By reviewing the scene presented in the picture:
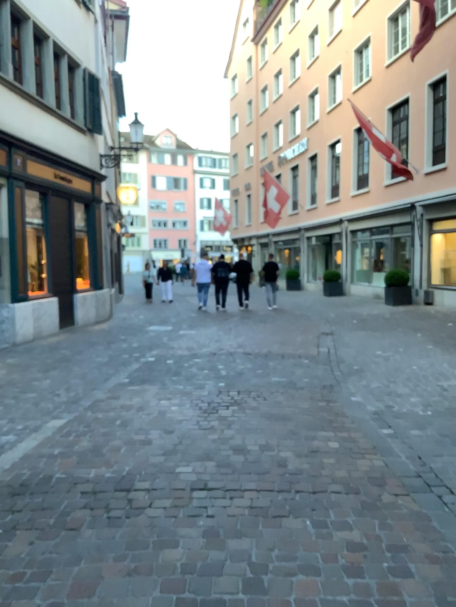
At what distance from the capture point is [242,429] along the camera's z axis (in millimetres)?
4059

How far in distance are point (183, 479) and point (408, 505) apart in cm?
131

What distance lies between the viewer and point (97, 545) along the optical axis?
2395mm

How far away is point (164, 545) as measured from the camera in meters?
2.38

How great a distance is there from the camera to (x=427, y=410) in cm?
454

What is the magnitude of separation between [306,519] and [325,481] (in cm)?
52

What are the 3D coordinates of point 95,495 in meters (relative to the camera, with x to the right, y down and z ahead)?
(-0.76, 1.14, 2.93)

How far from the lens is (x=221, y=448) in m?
3.64

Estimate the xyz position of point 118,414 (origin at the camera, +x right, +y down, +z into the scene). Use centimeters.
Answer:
(-94, 103, 446)

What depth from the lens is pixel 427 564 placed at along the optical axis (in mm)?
2273

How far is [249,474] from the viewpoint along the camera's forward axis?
10.5ft

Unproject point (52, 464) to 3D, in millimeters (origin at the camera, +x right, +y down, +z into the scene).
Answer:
(-1173, 1129, 3434)

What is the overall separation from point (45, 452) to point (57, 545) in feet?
4.41

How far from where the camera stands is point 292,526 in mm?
2555

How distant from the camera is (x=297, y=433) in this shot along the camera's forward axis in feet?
13.0
